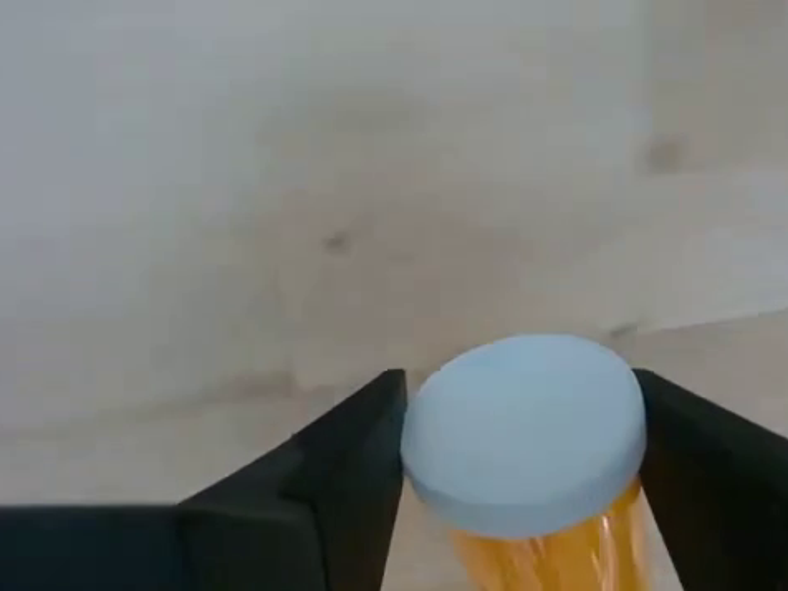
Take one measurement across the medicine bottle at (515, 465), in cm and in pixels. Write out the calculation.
Physical span ≈ 3.8 cm
Endpoints: (404, 465), (641, 465)
Span in pixels = 641 - 404 = 237 px
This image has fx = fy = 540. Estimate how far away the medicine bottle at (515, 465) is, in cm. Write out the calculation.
Depth = focal length * physical span / span in pixels = 540 * 3.8 / 237 = 8.7 cm
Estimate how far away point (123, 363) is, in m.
0.12
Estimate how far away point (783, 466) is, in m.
0.07
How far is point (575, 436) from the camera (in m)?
0.09
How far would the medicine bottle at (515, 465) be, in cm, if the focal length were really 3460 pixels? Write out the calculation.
Depth = focal length * physical span / span in pixels = 3460 * 3.8 / 237 = 55.5 cm
